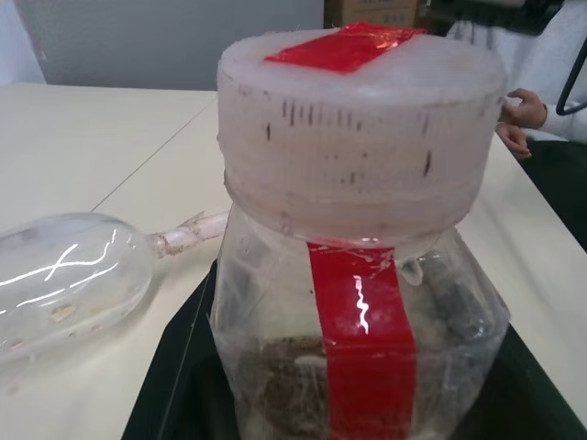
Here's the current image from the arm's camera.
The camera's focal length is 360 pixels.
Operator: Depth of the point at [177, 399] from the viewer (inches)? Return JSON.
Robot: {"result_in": 2.2}
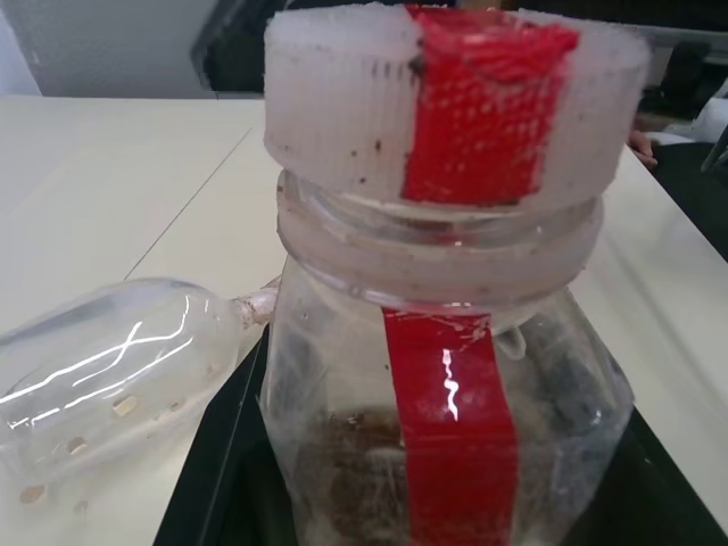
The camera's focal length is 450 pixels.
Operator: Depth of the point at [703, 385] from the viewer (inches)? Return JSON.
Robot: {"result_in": 8.7}
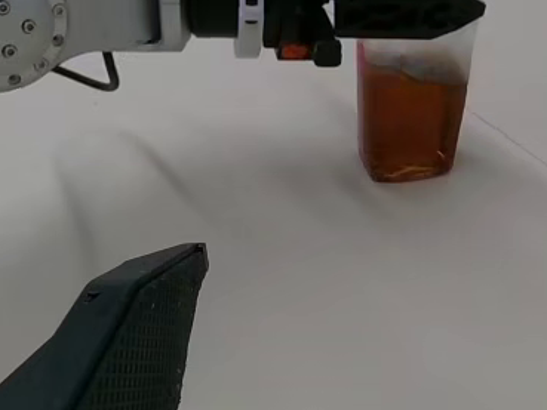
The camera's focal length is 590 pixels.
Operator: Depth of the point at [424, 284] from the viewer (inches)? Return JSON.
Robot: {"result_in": 11.1}
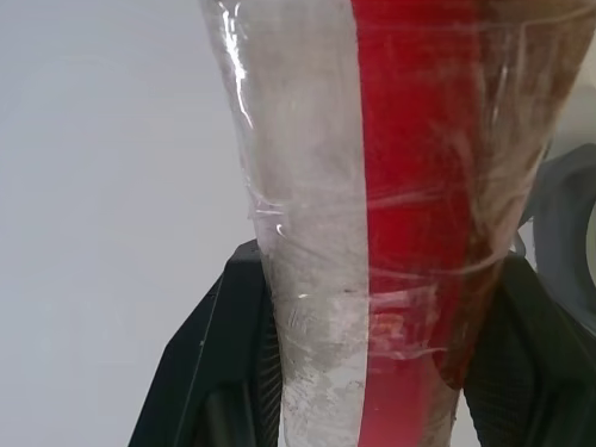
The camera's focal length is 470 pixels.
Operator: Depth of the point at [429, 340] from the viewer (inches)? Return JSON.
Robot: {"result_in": 2.7}
